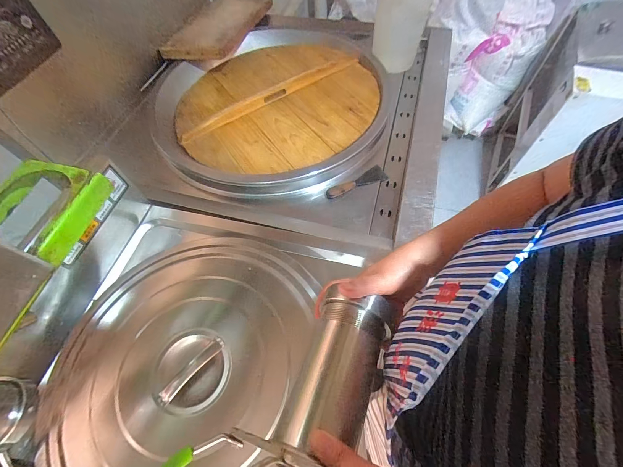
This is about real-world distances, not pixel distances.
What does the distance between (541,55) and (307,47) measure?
52.66 inches

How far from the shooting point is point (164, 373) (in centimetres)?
49.5

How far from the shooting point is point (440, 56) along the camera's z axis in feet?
3.849

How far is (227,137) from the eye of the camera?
917mm

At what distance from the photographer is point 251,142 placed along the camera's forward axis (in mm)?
900

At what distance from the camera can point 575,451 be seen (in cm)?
14.2

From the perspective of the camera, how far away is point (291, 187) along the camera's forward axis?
80.9 cm

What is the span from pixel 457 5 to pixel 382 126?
4.182ft

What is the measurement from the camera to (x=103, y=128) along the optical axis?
3.113 ft

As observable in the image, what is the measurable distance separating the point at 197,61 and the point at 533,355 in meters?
1.270

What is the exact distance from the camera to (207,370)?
1.617 ft

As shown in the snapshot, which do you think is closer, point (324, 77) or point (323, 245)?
point (323, 245)

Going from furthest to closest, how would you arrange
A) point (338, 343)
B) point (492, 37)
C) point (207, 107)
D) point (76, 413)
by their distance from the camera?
point (492, 37) → point (207, 107) → point (76, 413) → point (338, 343)

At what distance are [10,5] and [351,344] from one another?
101.8cm

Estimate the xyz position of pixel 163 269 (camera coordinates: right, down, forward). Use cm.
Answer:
(-29.0, 7.1, 57.3)

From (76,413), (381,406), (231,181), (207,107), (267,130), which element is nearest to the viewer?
(381,406)

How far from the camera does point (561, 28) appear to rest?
1.443m

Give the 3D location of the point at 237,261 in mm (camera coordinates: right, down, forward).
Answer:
(-151, 58, 597)

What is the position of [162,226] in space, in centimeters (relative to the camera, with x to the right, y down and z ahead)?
(-36.7, -1.8, 72.0)

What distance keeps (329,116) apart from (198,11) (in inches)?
32.15

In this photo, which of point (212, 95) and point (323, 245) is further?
point (212, 95)

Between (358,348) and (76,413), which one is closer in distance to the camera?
(358,348)

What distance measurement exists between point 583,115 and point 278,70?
1.130m
